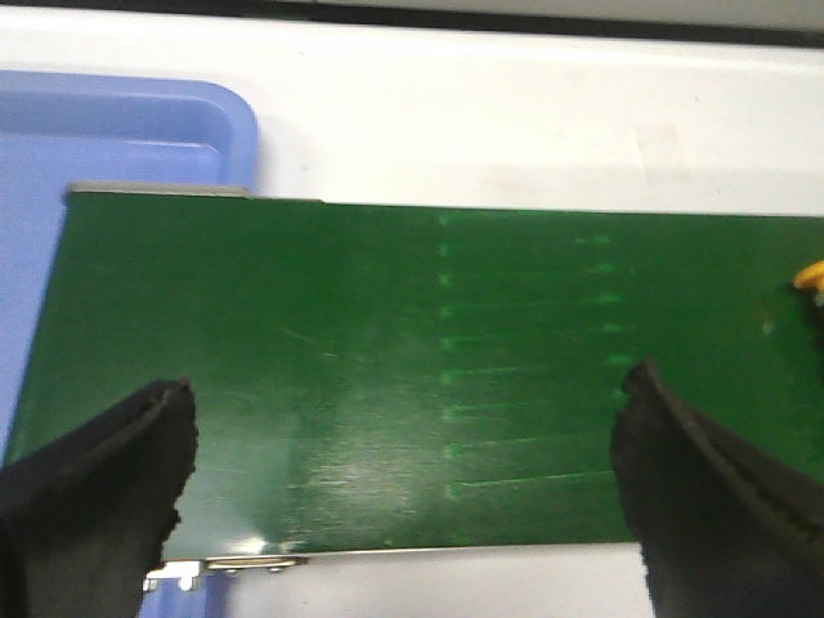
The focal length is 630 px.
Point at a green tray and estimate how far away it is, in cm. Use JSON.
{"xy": [407, 372], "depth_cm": 25.9}
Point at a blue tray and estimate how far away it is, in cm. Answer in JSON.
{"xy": [70, 128], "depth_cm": 35.3}
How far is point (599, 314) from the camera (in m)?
0.280
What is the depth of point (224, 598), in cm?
26.6
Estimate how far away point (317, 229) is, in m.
0.281
